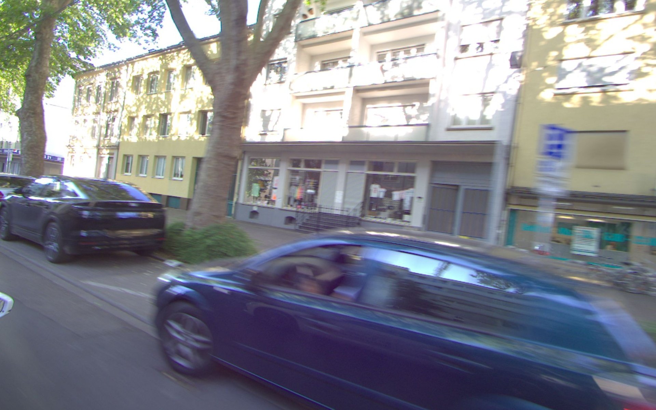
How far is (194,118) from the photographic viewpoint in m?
25.5

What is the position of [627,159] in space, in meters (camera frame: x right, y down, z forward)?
(10.59, -1.87, 11.97)

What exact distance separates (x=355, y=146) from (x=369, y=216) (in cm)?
354

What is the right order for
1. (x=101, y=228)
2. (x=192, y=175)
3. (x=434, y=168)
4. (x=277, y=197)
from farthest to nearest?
(x=192, y=175)
(x=277, y=197)
(x=434, y=168)
(x=101, y=228)

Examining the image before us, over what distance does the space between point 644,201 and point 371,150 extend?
1030cm

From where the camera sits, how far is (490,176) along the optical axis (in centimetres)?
1437

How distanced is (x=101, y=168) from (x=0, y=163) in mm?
33223

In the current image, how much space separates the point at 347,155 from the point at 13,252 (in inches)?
546

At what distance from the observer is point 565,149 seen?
14.4ft

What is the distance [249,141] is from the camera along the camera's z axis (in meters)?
22.3

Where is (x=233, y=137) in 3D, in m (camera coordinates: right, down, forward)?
(-2.30, -1.77, 8.08)

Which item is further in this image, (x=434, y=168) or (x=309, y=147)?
(x=309, y=147)

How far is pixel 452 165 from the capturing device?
15.2 meters

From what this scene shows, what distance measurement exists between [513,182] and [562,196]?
10.5 meters

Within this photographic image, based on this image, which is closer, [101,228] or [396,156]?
[101,228]

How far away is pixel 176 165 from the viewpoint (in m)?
27.1

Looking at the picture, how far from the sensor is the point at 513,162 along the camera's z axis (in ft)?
44.6

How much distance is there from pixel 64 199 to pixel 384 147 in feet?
40.4

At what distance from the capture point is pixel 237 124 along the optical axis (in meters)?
8.10

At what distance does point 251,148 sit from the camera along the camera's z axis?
2082 cm

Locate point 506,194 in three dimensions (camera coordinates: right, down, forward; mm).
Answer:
(7137, -764, 13607)

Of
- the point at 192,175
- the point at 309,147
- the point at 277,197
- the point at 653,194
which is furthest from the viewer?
the point at 192,175

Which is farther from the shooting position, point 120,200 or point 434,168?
point 434,168
